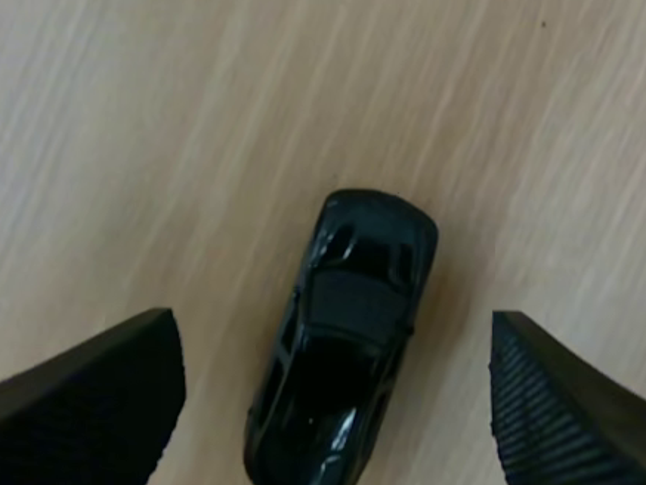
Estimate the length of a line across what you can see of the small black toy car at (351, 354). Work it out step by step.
Physical size ~ 2.7 cm
Edges: (281, 330), (398, 370)
Apparent size = sqrt((398 - 281)**2 + (370 - 330)**2) = 124 px
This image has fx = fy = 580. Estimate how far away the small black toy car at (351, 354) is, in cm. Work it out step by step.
Distance = focal length * physical size / apparent size = 580 * 2.7 / 124 = 12.6 cm
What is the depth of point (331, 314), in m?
0.119
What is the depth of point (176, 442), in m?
0.138
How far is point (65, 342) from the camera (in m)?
0.136
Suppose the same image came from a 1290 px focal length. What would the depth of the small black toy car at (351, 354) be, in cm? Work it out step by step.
Distance = focal length * physical size / apparent size = 1290 * 2.7 / 124 = 28.1 cm
